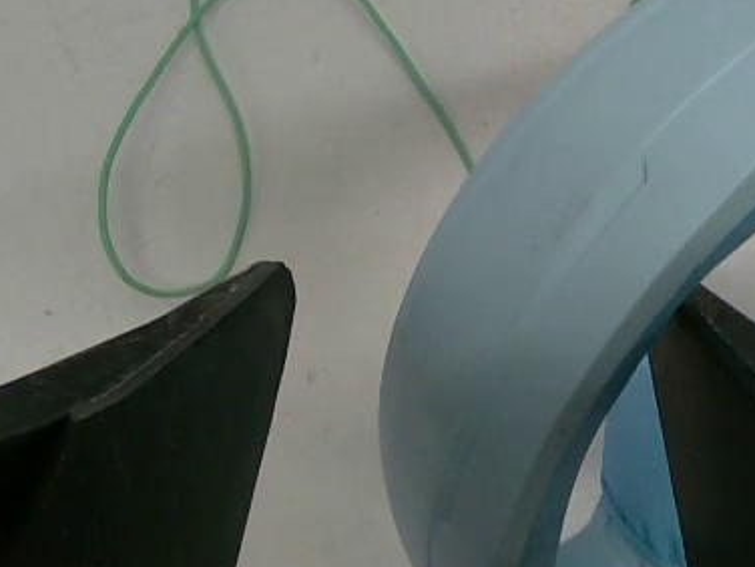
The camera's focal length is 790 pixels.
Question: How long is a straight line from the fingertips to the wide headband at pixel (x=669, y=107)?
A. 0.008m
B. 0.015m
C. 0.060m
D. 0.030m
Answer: C

